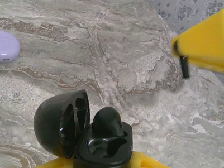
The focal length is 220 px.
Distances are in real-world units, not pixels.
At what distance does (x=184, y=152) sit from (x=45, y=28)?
310mm

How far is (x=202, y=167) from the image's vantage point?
36.5cm

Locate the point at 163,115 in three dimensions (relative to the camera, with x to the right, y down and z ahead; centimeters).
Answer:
(8.9, 5.6, 39.3)

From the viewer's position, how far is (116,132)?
0.08m

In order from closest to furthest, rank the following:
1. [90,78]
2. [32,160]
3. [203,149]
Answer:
[32,160], [90,78], [203,149]

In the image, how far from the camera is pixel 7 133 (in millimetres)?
233

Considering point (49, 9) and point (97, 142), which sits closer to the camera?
point (97, 142)

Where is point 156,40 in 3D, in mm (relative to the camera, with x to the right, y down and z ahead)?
(110, -108, 557)

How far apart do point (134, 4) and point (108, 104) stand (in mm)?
383

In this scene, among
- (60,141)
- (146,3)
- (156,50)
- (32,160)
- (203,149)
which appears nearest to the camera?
(60,141)

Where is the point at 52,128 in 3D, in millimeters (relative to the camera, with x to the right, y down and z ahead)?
(-18, 13, 65)

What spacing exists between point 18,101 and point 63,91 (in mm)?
67

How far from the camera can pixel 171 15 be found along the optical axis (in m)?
0.72

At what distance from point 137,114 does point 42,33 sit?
0.678ft

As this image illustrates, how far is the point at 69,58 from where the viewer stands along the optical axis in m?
0.35

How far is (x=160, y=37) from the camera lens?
577mm

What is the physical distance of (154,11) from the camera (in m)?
0.66

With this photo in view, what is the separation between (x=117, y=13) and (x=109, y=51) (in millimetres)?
159

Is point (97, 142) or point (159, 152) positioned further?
point (159, 152)

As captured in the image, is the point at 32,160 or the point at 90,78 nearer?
the point at 32,160

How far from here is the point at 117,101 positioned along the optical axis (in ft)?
1.16

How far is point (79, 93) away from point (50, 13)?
1.185 ft

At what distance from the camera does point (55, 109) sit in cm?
6.7
